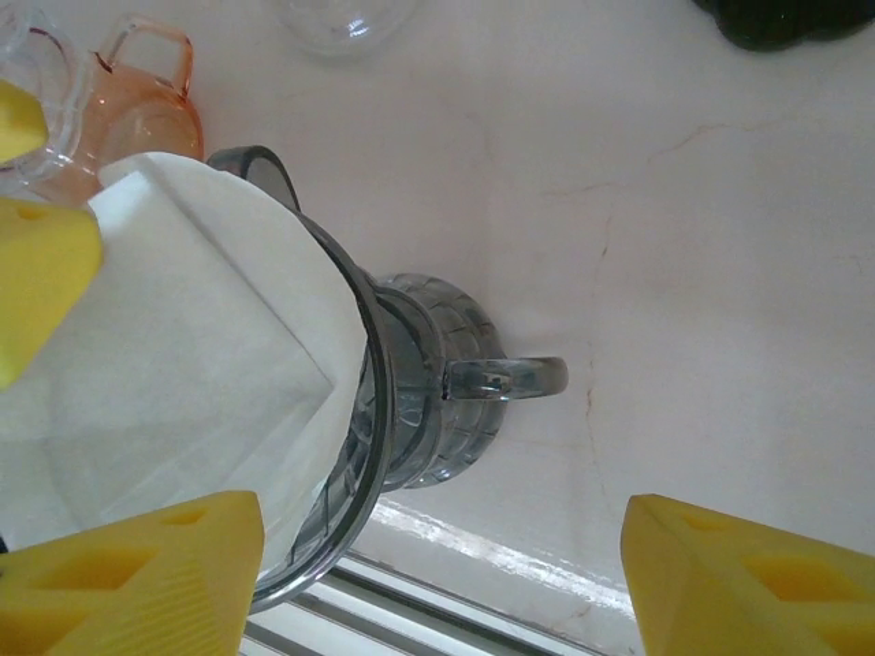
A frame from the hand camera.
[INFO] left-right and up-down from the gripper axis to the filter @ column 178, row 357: 6.3 centimetres to the left; 0.9 centimetres up
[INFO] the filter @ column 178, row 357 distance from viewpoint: 12.7 centimetres
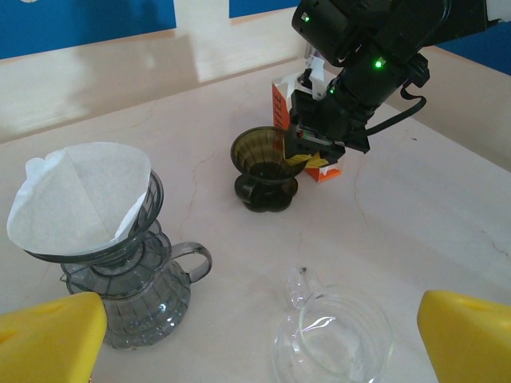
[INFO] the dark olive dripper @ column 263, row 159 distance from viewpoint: 47.9 centimetres
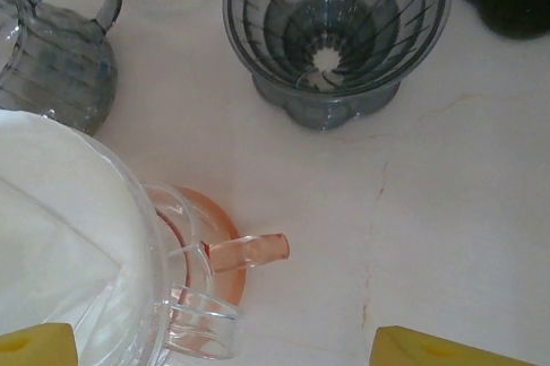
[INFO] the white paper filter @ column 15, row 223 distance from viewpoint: 13.8 centimetres
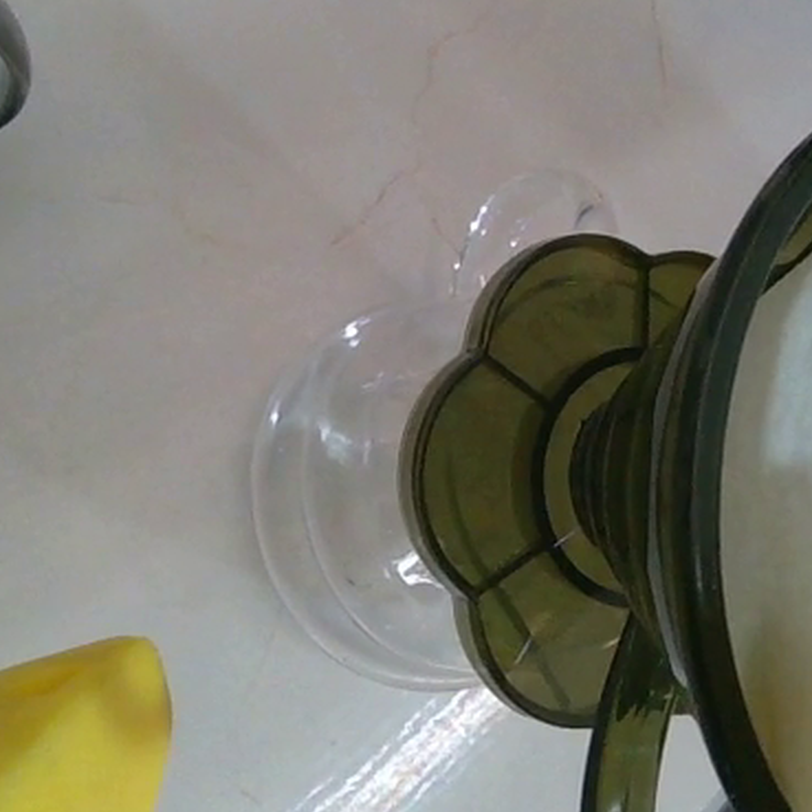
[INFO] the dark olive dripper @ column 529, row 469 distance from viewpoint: 15.9 centimetres
